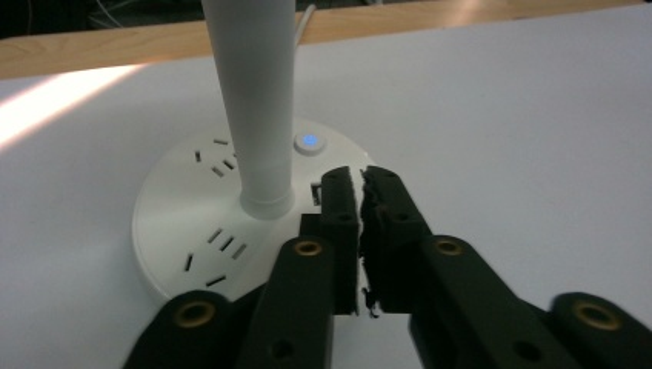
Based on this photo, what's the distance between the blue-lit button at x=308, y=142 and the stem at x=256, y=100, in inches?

3.0 inches

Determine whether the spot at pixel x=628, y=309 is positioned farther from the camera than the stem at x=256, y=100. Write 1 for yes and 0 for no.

1

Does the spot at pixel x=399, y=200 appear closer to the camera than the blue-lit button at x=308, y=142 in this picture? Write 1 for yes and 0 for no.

1

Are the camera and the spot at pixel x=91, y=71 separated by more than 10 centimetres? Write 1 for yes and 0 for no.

1

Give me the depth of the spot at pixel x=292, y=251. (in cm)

7.2 centimetres

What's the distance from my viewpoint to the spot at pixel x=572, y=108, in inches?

10.5 inches

